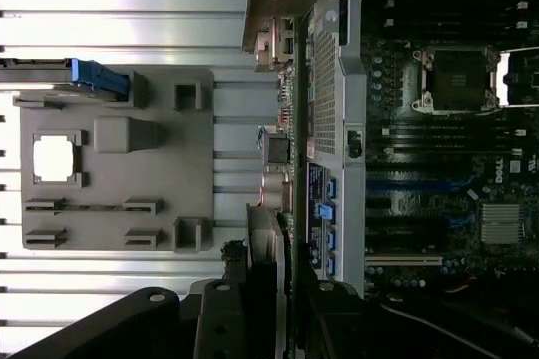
Q1. Verify: width of the CPU socket @ (458,74) > 5.7 centimeters?
A1. yes

Q2. From where this photo was taken, how far away is the CPU socket @ (458,74) in centimetres? Roughly is fine.
A2. The camera is 43 centimeters from the CPU socket @ (458,74).

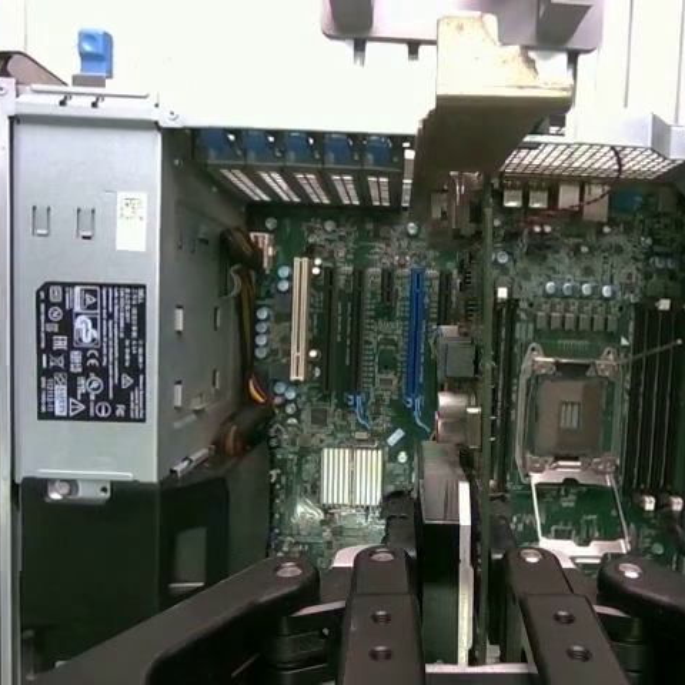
Q3. Verify: width of the black sticker > 2 centimeters?
A3. yes

Q4. From where this photo was taken, how far away is the motherboard @ (371,314) in centimetres? Roughly is fine.
A4. The camera is 41 centimeters from the motherboard @ (371,314).

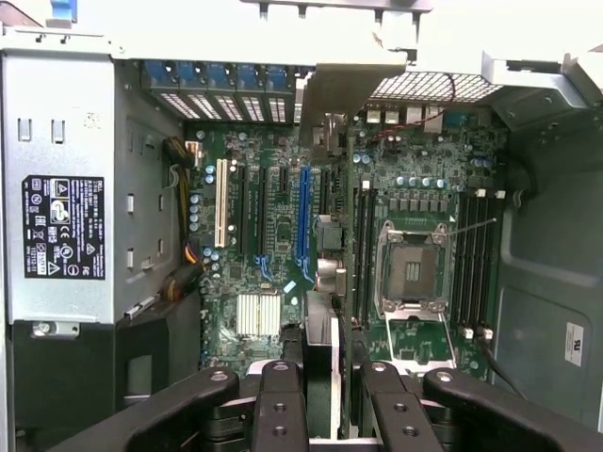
Q5. From where this photo was taken, how far away is the black sticker in centimetres? Roughly is fine.
A5. The camera is 23 centimeters from the black sticker.

